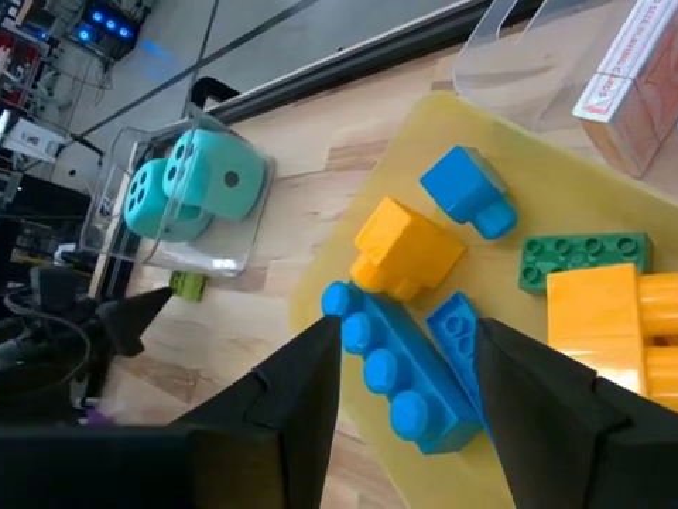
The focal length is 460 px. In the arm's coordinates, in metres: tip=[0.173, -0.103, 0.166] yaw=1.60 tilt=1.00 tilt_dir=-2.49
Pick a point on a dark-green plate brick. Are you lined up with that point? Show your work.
Dark-green plate brick: at (581, 258)
Going straight down, the gripper lands at: (622, 394)
Gap right in the image ~ -0.001 m
Gap up in the image ~ 0.069 m
Image right, in the arm's axes = (cos(yaw), sin(yaw)) = (cos(1.60), sin(1.60)) = (-0.029, 1.000)
Image up, in the arm's axes = (-sin(yaw), cos(yaw)) = (-1.000, -0.029)
Move = gap right * image right + gap up * image up = -0.001 * (-0.029, 1.000) + 0.069 * (-1.000, -0.029) = (-0.069, -0.003) m
Target = tip + move = (0.173, -0.103) + (-0.069, -0.003) = (0.104, -0.106) m
Distance to move = sqrt((-0.069)**2 + (-0.003)**2) = 0.069 m
Lined up (within 0.02 m)? 0.069 >= 0.02, so no
